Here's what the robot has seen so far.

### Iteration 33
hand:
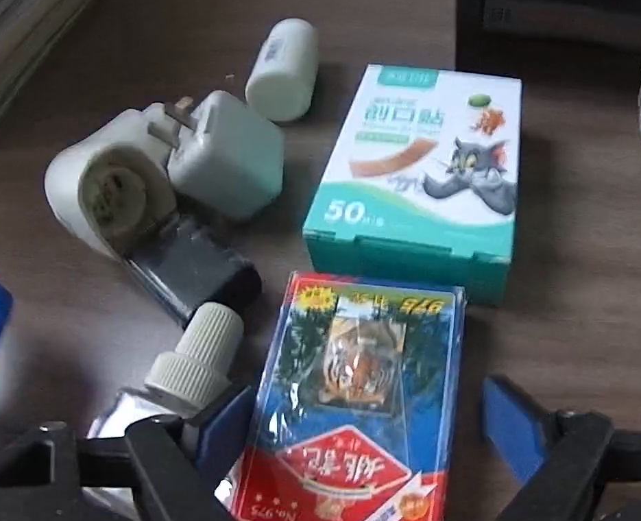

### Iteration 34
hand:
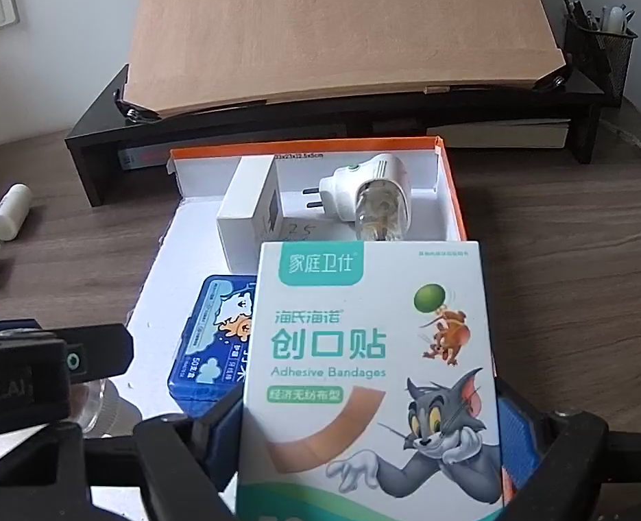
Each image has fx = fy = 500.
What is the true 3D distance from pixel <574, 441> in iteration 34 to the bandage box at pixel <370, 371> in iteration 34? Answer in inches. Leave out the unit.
2.3
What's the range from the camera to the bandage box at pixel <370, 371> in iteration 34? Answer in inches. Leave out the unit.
5.0
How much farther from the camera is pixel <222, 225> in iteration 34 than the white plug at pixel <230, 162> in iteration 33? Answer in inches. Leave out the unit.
5.3
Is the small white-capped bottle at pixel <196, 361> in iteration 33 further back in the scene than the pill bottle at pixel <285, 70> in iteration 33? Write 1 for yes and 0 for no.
0
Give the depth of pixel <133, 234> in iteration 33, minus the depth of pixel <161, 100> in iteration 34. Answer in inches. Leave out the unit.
-8.1
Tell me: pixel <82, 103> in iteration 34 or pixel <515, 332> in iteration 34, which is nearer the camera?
pixel <515, 332> in iteration 34
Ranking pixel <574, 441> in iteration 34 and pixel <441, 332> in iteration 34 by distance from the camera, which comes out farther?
pixel <441, 332> in iteration 34
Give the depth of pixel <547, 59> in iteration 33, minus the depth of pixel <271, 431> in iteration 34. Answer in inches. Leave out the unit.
5.6
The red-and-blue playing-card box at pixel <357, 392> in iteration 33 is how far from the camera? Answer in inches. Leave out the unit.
5.8
